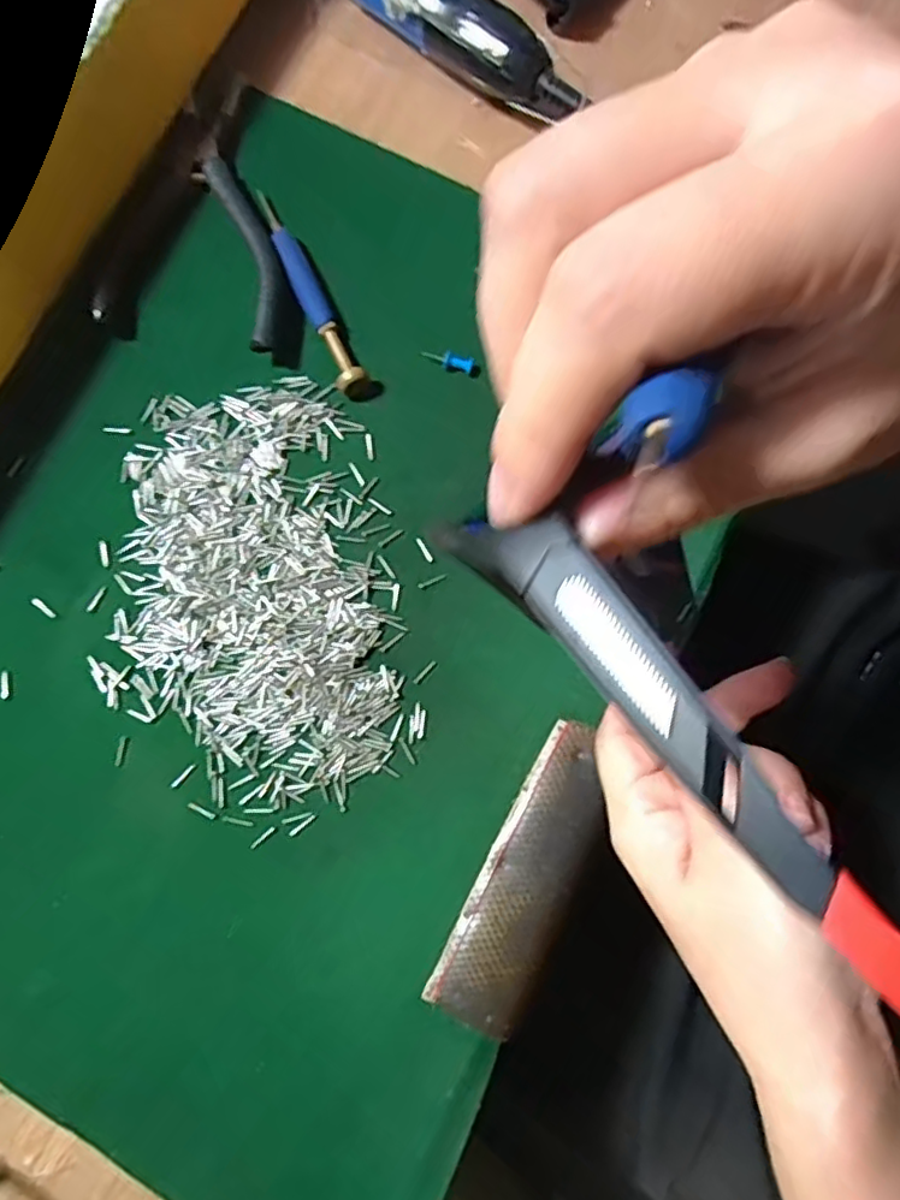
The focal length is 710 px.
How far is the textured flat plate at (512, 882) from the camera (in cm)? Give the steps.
Edges: (591, 728), (455, 1019)
Actual span across the view ≈ 12.5 cm
Apparent span = √((591 − 455)² + (1019 − 728)²) = 321 px
Distance from the camera = focal length × actual span ÷ apparent span = 710 × 12.5 ÷ 321 = 27.6 cm
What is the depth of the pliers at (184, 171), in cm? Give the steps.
Edges: (240, 77), (118, 335)
Actual span across the view ≈ 13.2 cm
Apparent span = √((240 − 118)² + (335 − 77)²) = 285 px
Distance from the camera = focal length × actual span ÷ apparent span = 710 × 13.2 ÷ 285 = 32.9 cm
